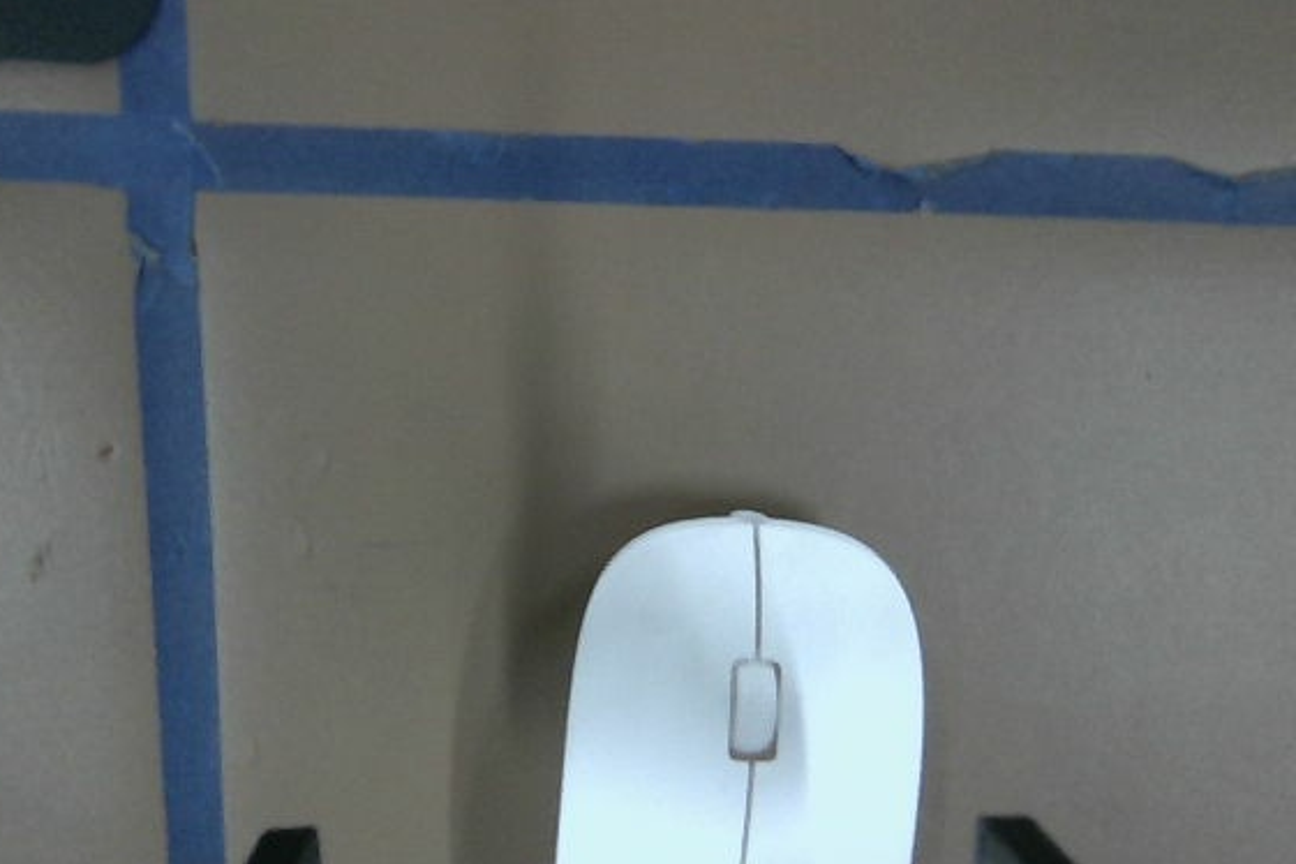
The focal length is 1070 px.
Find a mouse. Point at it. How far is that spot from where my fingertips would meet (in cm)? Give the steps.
Where the fingertips would meet: at (642, 854), depth ~ 16.0 cm
Mouse: at (749, 703), depth ~ 16.2 cm
Forward = object depth - fingertip depth = 16.2 - 16.0 = 0.2 cm
Right of the fingertips ~ 1.6 cm
Down from the fingertips ~ -2.2 cm
Straight-line distance = sqrt(forward**2 + right**2 + down**2) = sqrt(0.2**2 + 1.6**2 + (-2.2)**2) = 2.7 cm
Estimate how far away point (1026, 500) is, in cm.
17.9
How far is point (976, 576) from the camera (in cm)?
18.2
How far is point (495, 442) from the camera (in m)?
0.17
